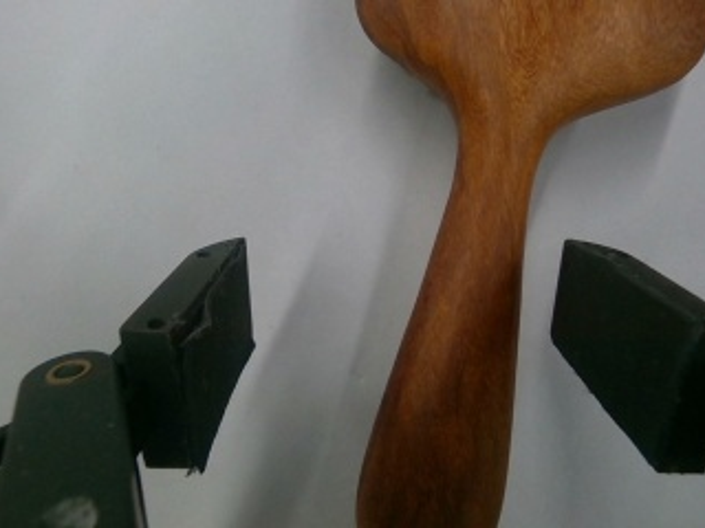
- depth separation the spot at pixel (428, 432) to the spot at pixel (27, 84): 0.051 metres
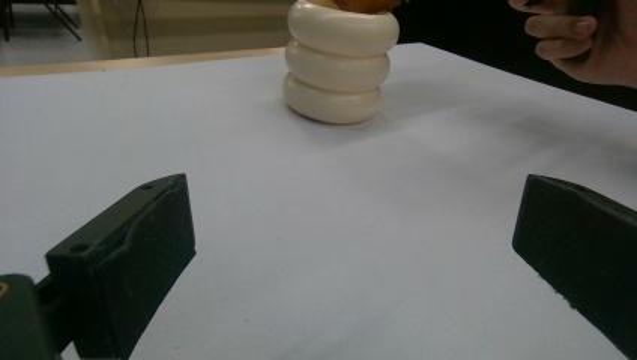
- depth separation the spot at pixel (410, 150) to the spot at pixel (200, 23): 1.111 metres
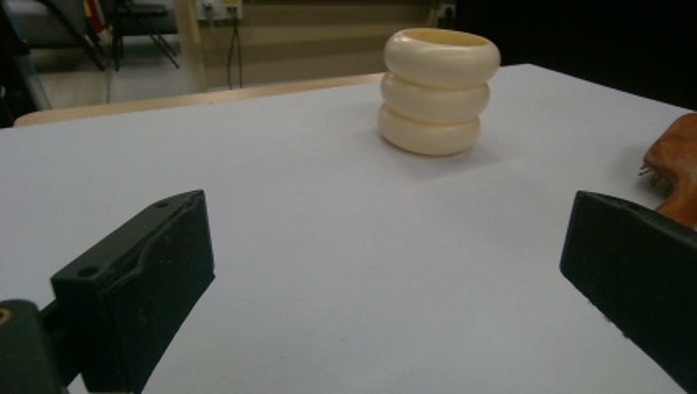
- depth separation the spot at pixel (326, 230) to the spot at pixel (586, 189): 0.067 metres
